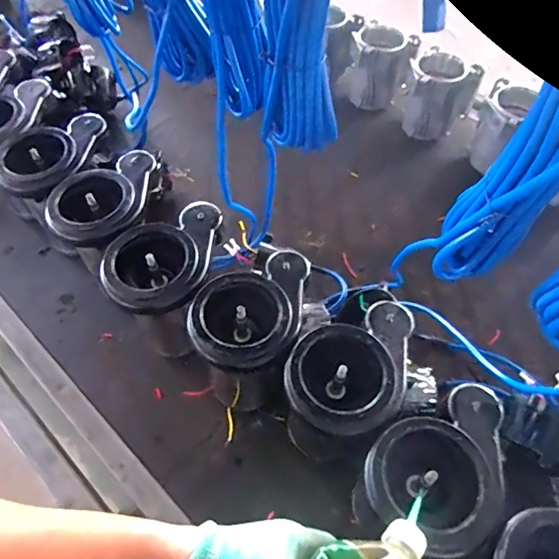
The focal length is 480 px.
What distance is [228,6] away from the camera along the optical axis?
40.1 centimetres

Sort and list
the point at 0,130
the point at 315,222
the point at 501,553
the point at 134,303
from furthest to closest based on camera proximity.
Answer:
the point at 315,222, the point at 0,130, the point at 134,303, the point at 501,553

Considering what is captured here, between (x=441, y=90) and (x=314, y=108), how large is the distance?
557 millimetres

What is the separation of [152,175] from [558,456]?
2.018 feet

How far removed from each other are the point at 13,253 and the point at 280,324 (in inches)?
20.72

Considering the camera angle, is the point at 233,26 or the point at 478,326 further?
the point at 478,326

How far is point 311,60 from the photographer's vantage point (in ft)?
1.245

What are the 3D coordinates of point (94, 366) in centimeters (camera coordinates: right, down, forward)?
(-26.8, 12.5, 68.9)

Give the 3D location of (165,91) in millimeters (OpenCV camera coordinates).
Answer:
(-236, -390, 988)

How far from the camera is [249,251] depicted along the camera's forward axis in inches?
28.14

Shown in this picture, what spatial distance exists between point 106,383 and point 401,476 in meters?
0.424

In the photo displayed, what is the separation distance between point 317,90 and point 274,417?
1.382 feet

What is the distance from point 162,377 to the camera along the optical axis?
67.0 centimetres

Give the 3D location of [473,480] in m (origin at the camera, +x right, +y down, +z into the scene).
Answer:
(0.178, 0.184, 0.435)

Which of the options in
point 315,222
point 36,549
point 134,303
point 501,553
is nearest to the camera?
point 36,549

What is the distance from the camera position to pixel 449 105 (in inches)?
34.49

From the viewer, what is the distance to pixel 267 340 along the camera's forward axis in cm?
50.4

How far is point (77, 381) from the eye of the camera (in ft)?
2.228

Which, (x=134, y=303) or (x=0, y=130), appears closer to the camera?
(x=134, y=303)

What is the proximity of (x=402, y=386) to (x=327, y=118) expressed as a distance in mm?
272

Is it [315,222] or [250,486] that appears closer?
[250,486]

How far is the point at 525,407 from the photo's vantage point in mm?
571

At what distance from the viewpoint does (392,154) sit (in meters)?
0.923
